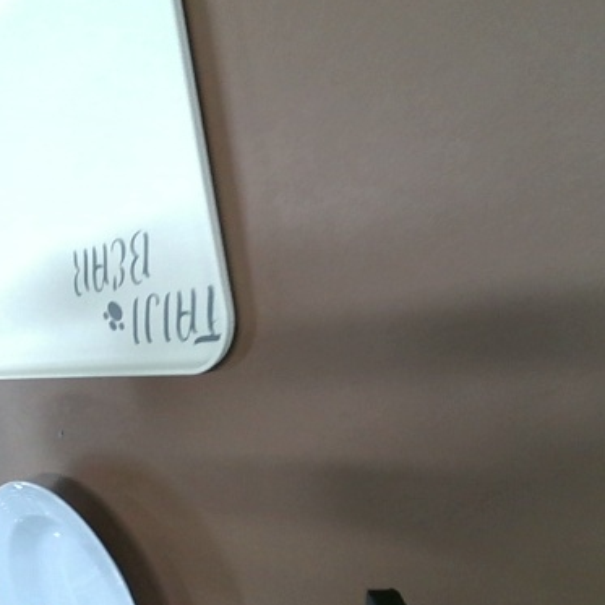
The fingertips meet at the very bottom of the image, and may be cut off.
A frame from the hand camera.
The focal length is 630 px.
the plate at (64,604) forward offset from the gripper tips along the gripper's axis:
354mm.
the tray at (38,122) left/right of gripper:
Left.
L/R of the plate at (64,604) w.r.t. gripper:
Left.
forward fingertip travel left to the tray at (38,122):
278mm.
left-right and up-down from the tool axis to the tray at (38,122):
111mm left and 196mm up.
